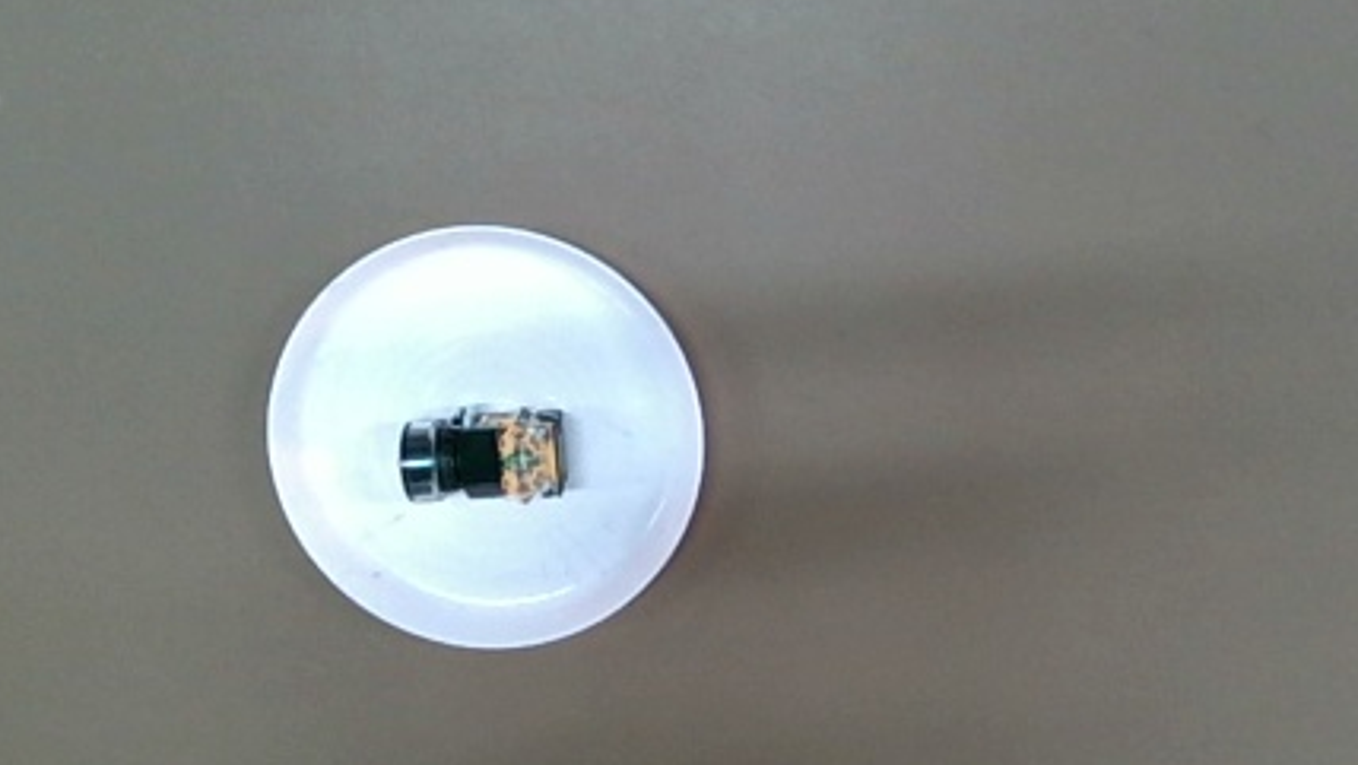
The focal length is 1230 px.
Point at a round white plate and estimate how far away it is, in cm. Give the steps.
Pixel: (458, 319)
Edge pixels: (268, 436), (702, 436)
Size in pixels = 702 - 268 = 434 px
Real size ~ 18.6 cm
Depth = focal length * real size / size in pixels = 1230 * 18.6 / 434 = 52.7 cm
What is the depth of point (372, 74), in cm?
51.0
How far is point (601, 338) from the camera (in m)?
0.526
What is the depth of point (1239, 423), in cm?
53.9
